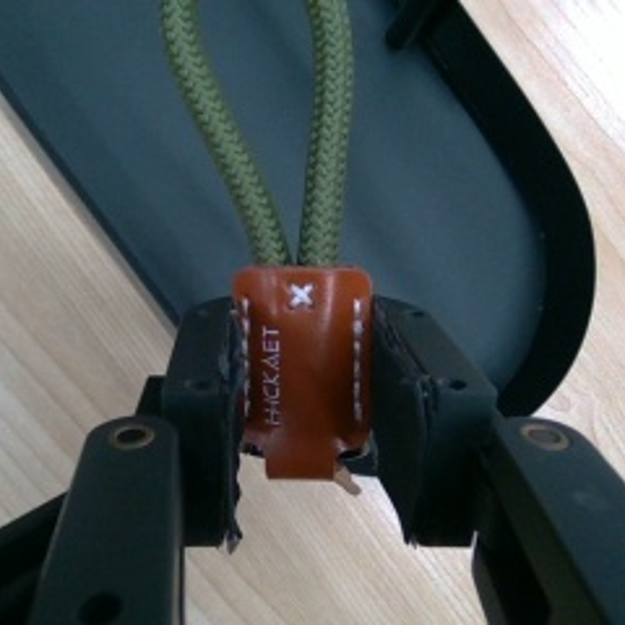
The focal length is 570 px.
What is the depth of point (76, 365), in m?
0.227
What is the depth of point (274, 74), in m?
0.231
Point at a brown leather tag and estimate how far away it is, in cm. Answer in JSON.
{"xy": [303, 305], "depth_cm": 9.5}
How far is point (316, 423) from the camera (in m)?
0.098
